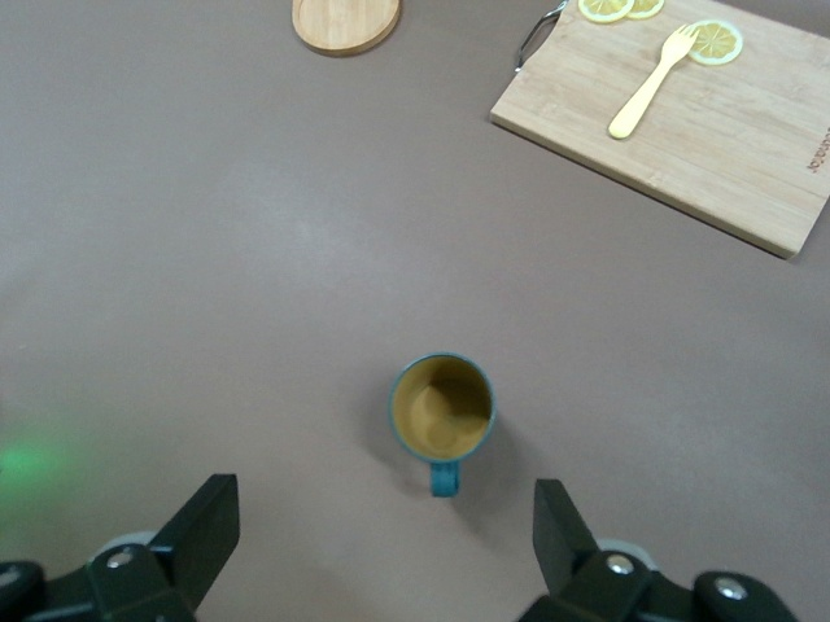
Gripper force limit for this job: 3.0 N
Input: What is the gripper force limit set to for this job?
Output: The gripper force limit is set to 3.0 N.
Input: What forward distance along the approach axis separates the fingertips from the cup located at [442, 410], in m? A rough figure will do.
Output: 0.29 m
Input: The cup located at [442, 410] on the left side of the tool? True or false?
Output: false
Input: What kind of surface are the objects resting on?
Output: They are resting on a plain, smooth greyish-brown surface.
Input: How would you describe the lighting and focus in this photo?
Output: Dim, soft light; slightly soft focus
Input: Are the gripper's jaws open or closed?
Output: The gripper's jaws are open, with a wide gap between them.
